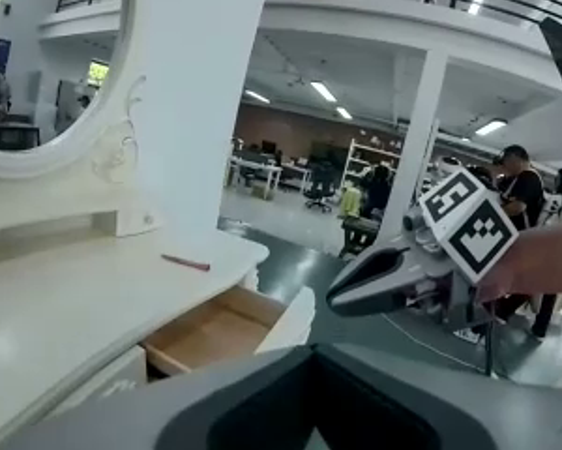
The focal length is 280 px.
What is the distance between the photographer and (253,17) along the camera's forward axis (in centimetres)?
109.6

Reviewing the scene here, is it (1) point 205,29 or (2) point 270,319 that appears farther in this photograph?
(1) point 205,29

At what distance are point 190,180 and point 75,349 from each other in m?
0.793

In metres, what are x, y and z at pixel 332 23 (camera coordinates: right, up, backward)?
(0.549, 2.251, -2.698)

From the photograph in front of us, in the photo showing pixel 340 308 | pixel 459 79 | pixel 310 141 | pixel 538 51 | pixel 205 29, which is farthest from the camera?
pixel 310 141

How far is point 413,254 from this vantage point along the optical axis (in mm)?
269

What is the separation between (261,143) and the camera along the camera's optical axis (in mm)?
5729

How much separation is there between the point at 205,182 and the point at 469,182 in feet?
3.521

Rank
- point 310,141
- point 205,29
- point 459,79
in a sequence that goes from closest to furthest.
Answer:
point 205,29
point 459,79
point 310,141

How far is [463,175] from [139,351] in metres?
0.514

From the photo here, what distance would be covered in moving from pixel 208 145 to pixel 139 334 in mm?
845

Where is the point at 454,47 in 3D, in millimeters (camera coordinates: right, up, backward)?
(1709, 1769, -2227)

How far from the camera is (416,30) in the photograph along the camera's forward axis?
2335mm

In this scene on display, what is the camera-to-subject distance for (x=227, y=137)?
123.8 centimetres

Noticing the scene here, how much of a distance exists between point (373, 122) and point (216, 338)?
17.572 feet

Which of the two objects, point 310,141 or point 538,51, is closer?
point 538,51

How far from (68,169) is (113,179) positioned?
139 mm

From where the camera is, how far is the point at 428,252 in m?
0.258

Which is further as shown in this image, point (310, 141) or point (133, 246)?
point (310, 141)

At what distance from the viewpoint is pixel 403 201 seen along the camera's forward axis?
2664mm

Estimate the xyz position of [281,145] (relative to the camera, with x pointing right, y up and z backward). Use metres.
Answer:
(0.010, 1.638, -5.659)

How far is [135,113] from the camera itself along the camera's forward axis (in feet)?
2.349

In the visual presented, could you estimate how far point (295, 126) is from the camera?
552.8cm
